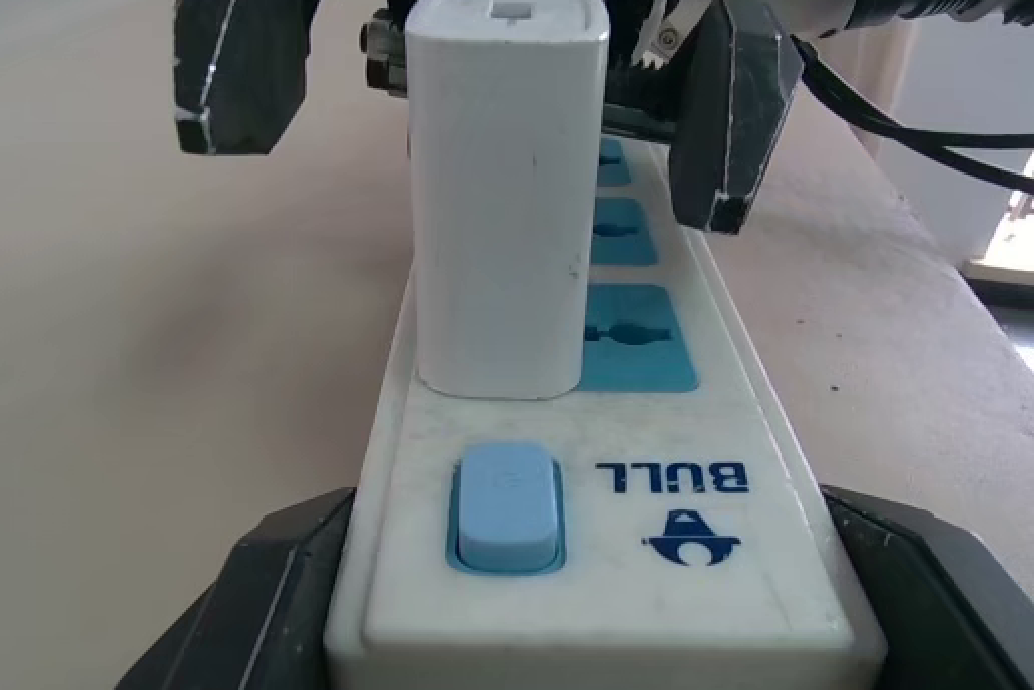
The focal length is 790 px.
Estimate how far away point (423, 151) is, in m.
0.090
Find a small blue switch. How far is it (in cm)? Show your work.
Position in the image: (507, 486)
Edge pixels: (455, 507), (560, 507)
Apparent size = 560 − 455 = 105 px
True size ≈ 1.1 cm
Depth = focal length × true size ÷ apparent size = 790 × 1.1 ÷ 105 = 8.3 cm
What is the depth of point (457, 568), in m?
0.084
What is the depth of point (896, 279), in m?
0.232
